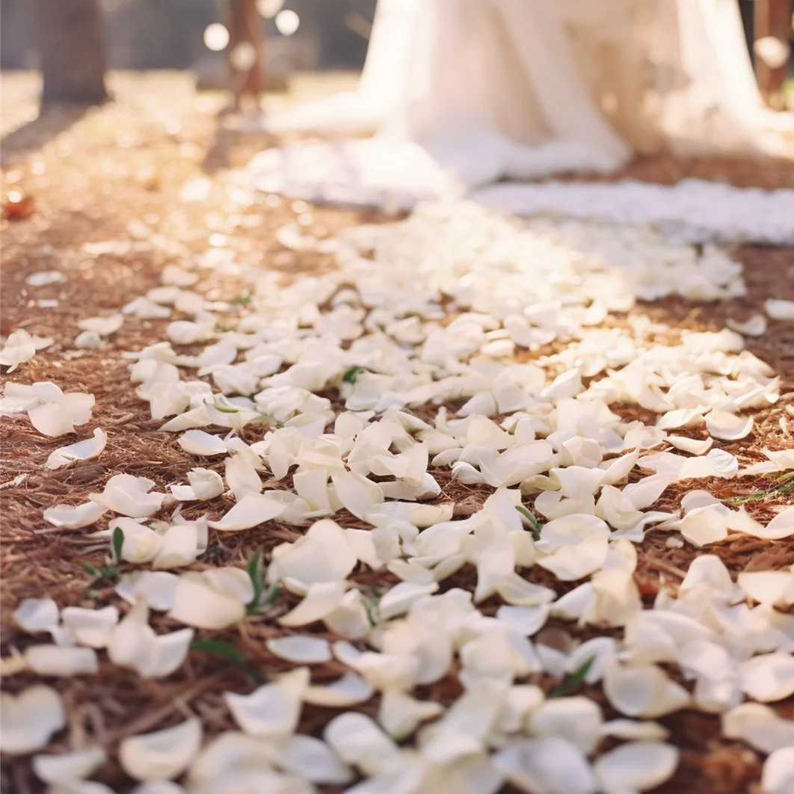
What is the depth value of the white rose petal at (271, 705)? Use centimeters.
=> 83.3 cm
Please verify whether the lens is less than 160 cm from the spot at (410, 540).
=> yes
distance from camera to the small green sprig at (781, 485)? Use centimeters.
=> 109.4 cm
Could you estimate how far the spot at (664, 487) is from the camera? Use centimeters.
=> 105.4 cm
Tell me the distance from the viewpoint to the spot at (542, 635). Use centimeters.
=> 89.9 cm
